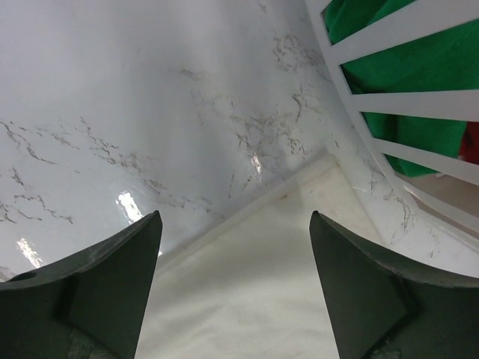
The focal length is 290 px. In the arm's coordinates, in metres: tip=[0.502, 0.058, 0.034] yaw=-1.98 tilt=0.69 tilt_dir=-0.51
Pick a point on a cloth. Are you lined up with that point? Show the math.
Cloth: pixel (438, 61)
Going straight down, the gripper lands at: (232, 211)
Offset right in the image ≈ 0.051 m
Offset up in the image ≈ 0.064 m
Image right, in the arm's axes = (cos(yaw), sin(yaw)) = (cos(-1.98), sin(-1.98)) = (-0.398, -0.917)
Image up, in the arm's axes = (-sin(yaw), cos(yaw)) = (0.917, -0.398)
Move = offset right × image right + offset up × image up = 0.051 × (-0.398, -0.917) + 0.064 × (0.917, -0.398) = (0.038, -0.072) m
New position = tip + move = (0.502, 0.058) + (0.038, -0.072) = (0.540, -0.014) m
Length of the move = √(0.038² + (-0.072)²) = 0.081 m
Lined up (within 0.02 m)? 0.081 ≥ 0.02, so no
